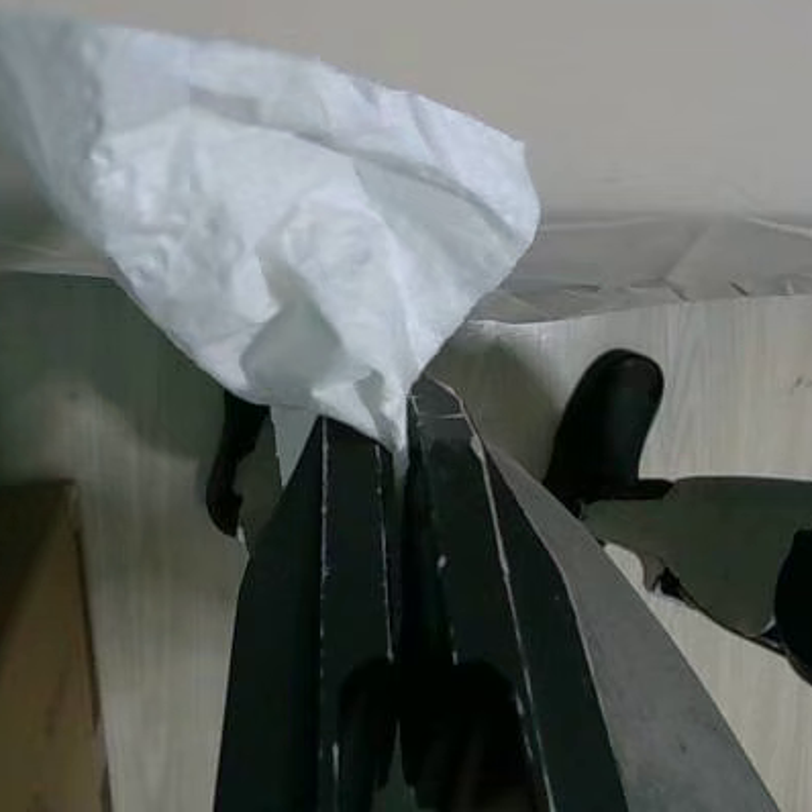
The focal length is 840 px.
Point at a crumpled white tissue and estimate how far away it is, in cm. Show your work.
Location: (262, 229)
Edges: (144, 311), (235, 44)
Apparent span = √((235 − 144)² + (311 − 44)²) = 282 px
Actual span ≈ 2.8 cm
Distance from the camera = focal length × actual span ÷ apparent span = 840 × 2.8 ÷ 282 = 8.3 cm
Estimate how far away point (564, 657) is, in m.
0.065
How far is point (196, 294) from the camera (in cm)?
8.5
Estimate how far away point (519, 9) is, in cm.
24.5
